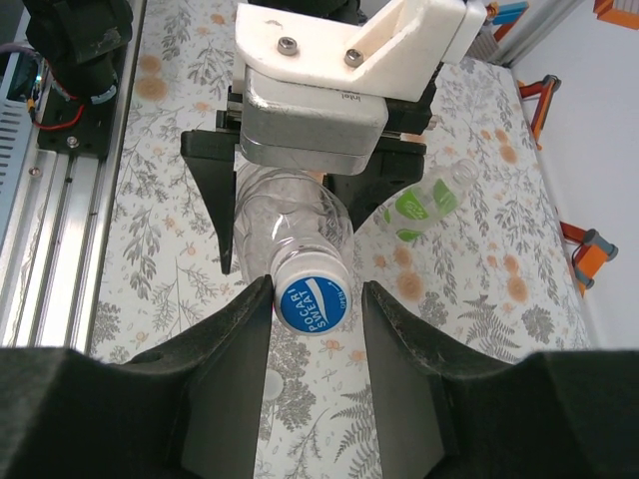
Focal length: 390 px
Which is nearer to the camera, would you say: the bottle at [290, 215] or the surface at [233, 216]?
The bottle at [290, 215].
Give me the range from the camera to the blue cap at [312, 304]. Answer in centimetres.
It's 14.4 centimetres away.
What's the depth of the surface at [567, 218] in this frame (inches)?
It's about 28.6 inches away.
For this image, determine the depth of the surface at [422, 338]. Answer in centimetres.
The camera is 9.0 centimetres from the surface at [422, 338].
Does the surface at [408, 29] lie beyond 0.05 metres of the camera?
yes
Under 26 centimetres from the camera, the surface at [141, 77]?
no
